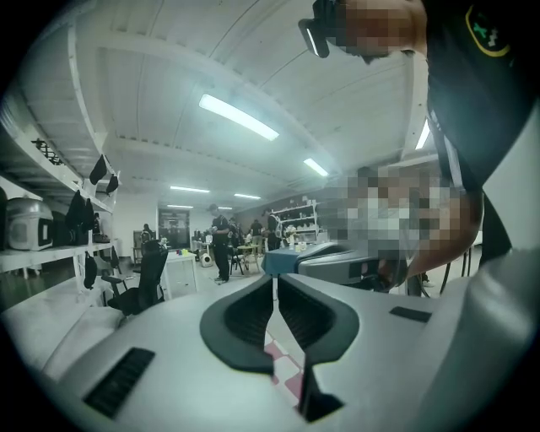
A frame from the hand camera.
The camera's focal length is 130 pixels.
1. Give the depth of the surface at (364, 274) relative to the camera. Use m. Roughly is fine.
About 0.12 meters
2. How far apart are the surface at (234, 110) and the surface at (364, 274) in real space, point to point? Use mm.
About 1829 millimeters
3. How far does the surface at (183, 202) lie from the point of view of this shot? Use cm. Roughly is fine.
About 487 centimeters
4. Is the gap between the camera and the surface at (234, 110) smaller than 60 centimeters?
No
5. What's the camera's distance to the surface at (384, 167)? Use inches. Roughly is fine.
About 117 inches
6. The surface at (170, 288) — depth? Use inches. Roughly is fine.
About 79 inches
